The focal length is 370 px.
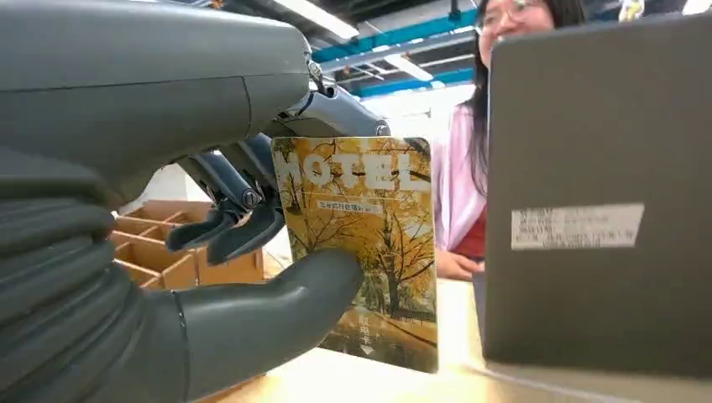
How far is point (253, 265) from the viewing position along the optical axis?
11.27 inches

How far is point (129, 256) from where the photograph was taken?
29.4 cm

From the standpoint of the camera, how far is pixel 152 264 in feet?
0.923
